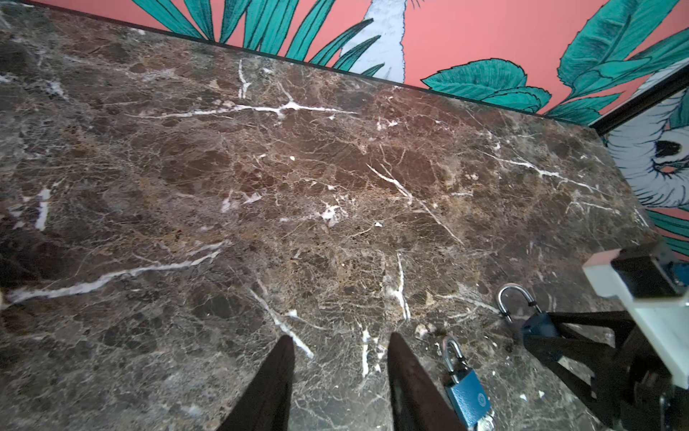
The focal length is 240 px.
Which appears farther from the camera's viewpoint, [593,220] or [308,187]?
[593,220]

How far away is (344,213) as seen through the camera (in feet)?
0.992

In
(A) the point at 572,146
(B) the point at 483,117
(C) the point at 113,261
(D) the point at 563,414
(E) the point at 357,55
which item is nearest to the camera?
(C) the point at 113,261

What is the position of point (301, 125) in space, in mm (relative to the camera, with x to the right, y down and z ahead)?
(-50, -108, 338)

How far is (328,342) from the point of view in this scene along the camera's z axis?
0.783 feet

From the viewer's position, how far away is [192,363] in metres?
0.203

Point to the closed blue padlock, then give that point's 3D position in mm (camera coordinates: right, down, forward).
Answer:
[467,395], at (131, 176, 242)

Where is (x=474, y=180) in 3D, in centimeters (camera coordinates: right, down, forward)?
(22.5, -4.1, 39.7)

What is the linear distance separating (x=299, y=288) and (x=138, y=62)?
0.330m

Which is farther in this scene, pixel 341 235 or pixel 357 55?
pixel 357 55

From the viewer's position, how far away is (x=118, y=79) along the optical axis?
11.28 inches

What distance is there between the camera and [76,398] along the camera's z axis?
176mm

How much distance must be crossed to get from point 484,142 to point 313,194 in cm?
35.0

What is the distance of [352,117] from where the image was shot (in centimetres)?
37.4

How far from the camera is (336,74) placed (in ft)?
1.323

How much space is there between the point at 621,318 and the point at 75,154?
0.555 metres

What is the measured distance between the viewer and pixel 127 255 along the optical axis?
0.721 feet

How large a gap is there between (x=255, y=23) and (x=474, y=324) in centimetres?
49.5
